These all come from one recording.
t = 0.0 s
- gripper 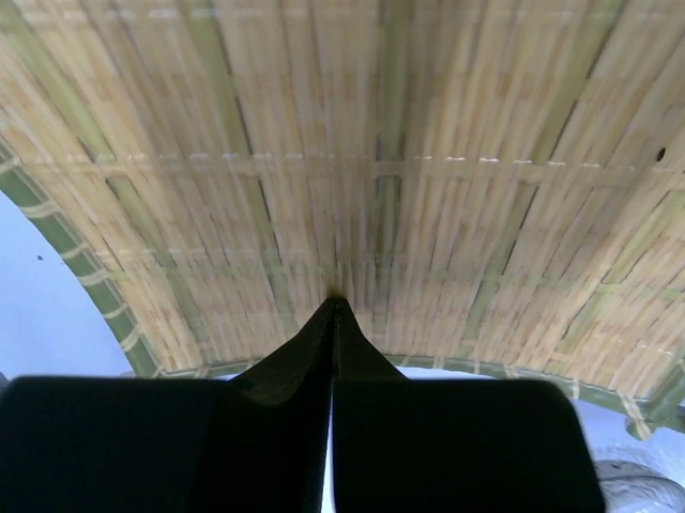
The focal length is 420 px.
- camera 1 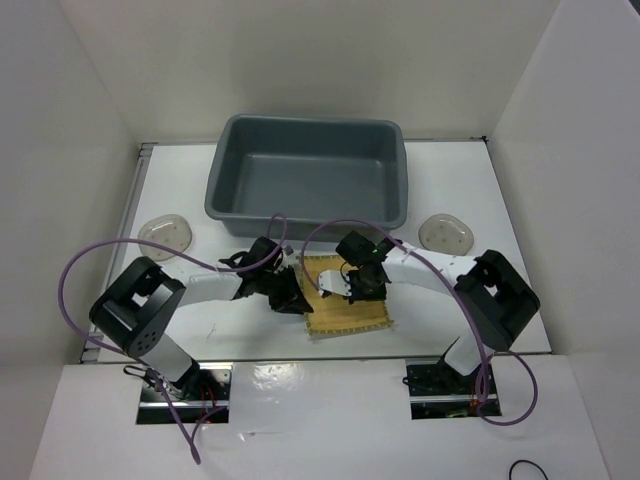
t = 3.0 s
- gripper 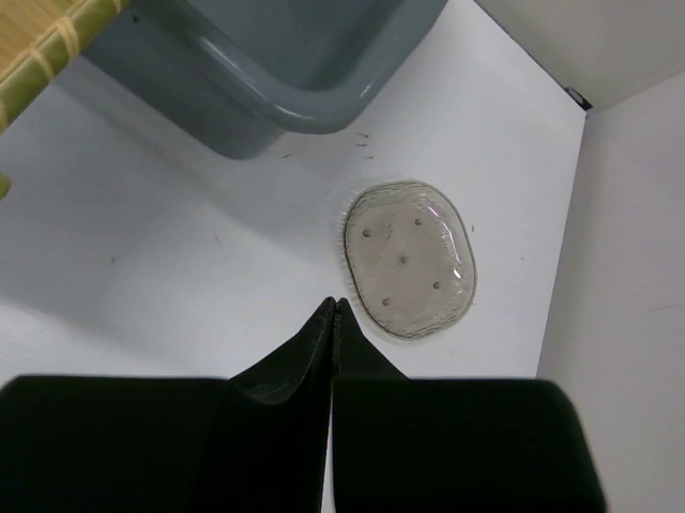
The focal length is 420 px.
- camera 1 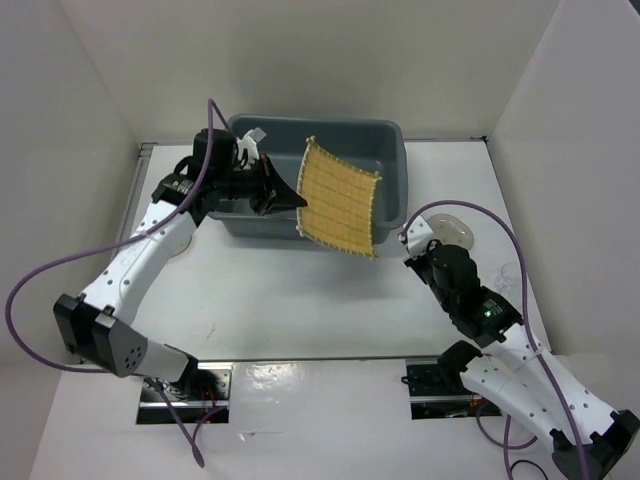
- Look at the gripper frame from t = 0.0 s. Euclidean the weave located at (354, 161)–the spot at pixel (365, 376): 5.6 cm
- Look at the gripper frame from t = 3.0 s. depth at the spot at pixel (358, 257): 37.7 cm
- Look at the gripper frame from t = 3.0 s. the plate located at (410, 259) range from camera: 40.5 cm
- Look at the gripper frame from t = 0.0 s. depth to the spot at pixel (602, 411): 22.9 cm
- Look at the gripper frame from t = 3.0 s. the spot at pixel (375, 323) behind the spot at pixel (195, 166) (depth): 5.1 cm
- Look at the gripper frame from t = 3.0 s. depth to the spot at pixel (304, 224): 35.8 cm
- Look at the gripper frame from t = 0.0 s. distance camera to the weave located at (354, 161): 11.1 cm
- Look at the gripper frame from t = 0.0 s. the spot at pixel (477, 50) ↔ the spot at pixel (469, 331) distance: 10.1 cm
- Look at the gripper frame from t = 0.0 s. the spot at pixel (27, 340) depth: 16.8 cm
